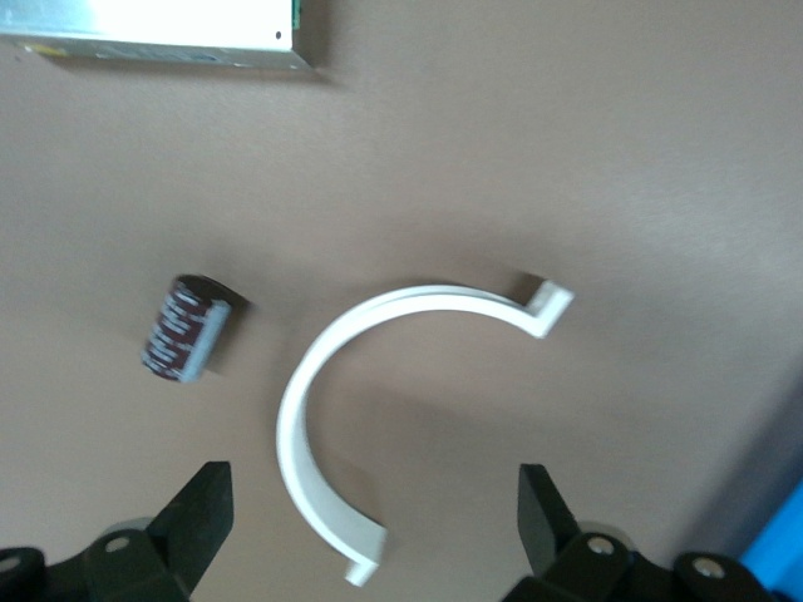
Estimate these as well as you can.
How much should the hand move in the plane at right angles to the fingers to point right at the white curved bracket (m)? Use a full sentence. The end effector points straight at the white curved bracket after shifting 0.021 meters left and 0.072 meters down.
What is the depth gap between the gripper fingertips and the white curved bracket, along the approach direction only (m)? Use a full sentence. In the pointing direction, the distance still to close between the jaws and the white curved bracket is 0.098 meters.
